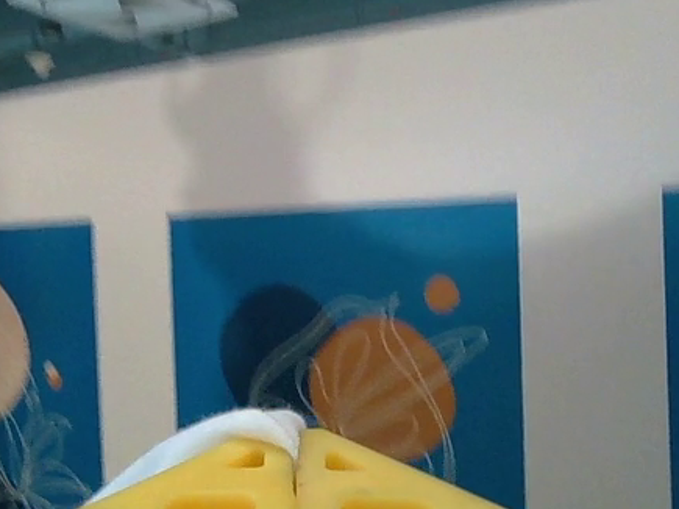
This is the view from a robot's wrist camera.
The depth at the point at x=284, y=97 is 69 cm.
In this image, the depth of the point at x=665, y=17 is roughly 56 cm.
Between the point at x=553, y=164 and the point at x=284, y=97, the distance is 30 cm.
